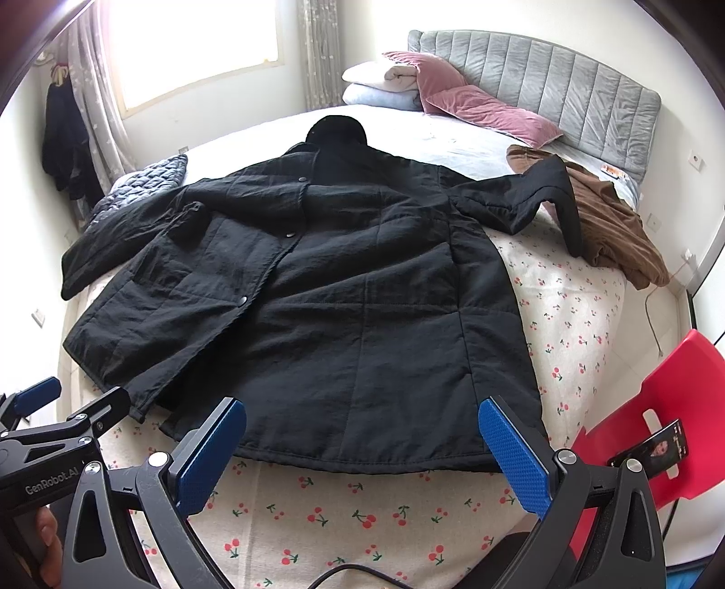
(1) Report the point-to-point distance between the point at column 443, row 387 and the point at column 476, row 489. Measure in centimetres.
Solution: Around 9.5 centimetres
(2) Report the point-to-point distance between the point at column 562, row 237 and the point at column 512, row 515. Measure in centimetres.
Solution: Around 47.7 centimetres
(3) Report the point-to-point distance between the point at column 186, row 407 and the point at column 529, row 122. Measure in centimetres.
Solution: Around 149.2 centimetres
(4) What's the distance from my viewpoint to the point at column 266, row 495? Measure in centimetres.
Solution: Around 18.4 centimetres
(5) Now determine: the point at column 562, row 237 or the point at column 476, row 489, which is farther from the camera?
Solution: The point at column 562, row 237
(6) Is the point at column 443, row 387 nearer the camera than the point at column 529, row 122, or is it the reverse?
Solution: The point at column 443, row 387
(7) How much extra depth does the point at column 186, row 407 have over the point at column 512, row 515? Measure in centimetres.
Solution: Around 5.9 centimetres
